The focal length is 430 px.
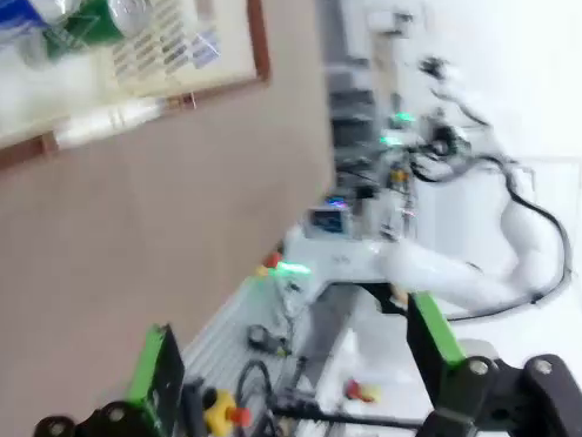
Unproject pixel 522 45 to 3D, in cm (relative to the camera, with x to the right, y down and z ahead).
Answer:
(222.8, -163.6, 341.4)

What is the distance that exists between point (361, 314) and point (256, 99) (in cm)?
347.4

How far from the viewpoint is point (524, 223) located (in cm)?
90.7

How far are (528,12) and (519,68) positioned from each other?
0.573 metres

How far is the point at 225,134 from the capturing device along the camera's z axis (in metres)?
0.677

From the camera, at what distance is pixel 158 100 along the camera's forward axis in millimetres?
241

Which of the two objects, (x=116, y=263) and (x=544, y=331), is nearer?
(x=116, y=263)

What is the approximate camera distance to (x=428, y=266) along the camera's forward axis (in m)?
0.979

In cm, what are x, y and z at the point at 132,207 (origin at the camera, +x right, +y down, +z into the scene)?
(-19.0, -1.3, 48.6)

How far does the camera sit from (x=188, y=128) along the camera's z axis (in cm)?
58.6

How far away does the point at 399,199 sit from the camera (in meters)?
3.070

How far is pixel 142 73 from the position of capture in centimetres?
41.0

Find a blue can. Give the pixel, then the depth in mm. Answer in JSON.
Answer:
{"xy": [12, 7], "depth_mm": 207}

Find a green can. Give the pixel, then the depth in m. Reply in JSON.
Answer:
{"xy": [95, 20], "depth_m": 0.281}

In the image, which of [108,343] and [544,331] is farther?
[544,331]

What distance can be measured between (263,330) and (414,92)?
363.0 centimetres

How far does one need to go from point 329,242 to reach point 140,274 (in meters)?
0.720

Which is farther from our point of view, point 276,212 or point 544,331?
point 544,331

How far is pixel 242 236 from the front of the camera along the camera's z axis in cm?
73.8
